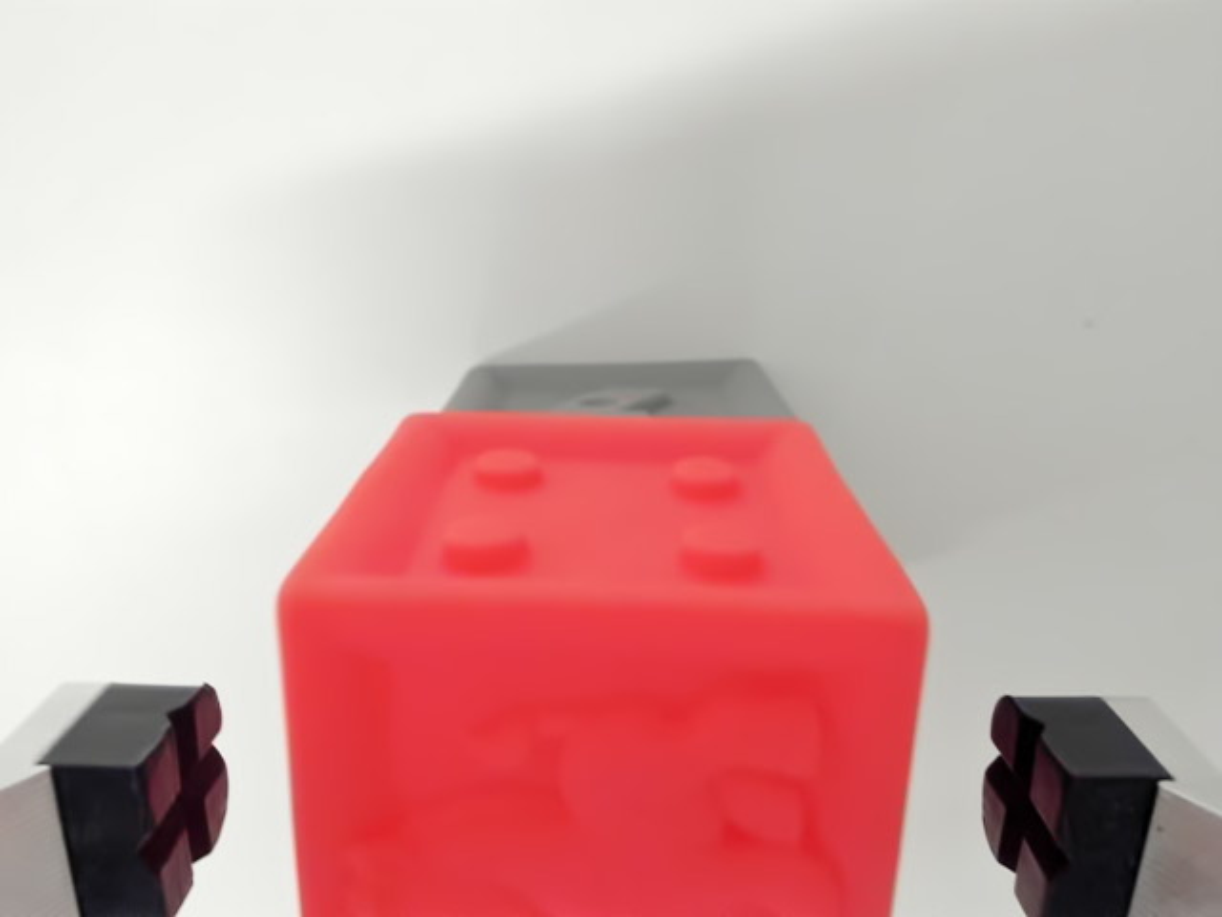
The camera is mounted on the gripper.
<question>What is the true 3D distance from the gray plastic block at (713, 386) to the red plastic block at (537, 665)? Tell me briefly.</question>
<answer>My estimate is 3.9 in.</answer>
